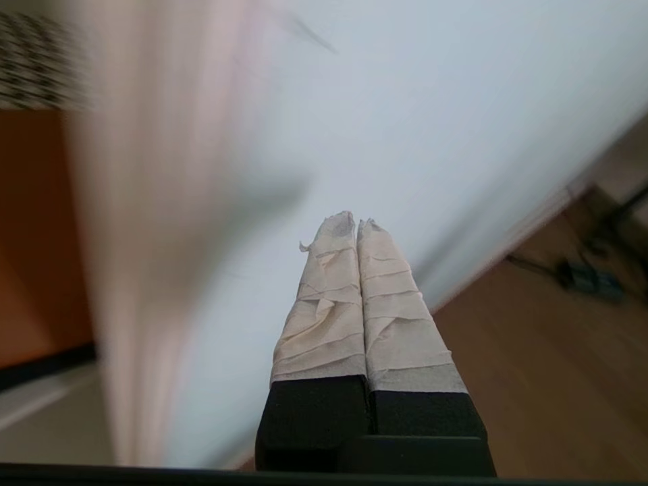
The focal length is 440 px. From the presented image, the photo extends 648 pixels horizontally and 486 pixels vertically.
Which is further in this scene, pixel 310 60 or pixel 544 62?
pixel 544 62

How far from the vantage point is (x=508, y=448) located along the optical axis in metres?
1.069

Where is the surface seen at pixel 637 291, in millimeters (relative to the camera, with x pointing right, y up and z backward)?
(1081, -167, -1541)

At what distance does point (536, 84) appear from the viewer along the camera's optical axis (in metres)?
0.348

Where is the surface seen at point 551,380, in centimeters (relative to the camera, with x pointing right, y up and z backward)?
(62.7, -37.9, -122.1)

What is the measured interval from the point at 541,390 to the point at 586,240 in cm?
70.9

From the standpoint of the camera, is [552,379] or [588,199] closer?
[552,379]

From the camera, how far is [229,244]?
0.214m

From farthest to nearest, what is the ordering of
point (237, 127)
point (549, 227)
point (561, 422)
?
point (549, 227)
point (561, 422)
point (237, 127)

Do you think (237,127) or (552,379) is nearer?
(237,127)

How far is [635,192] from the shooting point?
5.143ft

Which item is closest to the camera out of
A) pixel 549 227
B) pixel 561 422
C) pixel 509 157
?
pixel 509 157

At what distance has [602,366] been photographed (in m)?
1.297

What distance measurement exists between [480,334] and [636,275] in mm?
752

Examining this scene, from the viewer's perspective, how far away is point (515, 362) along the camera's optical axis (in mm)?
1235

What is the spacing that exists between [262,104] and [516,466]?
1162mm

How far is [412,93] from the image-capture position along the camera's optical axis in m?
0.213

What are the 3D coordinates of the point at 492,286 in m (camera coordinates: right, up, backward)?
(0.524, -0.137, -1.388)

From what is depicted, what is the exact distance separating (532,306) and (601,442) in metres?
0.402

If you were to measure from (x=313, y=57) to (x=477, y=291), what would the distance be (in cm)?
129.4

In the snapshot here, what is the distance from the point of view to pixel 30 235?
1.030ft

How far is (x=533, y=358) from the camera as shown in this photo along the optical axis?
4.123 feet

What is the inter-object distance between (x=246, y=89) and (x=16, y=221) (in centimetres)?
26.3
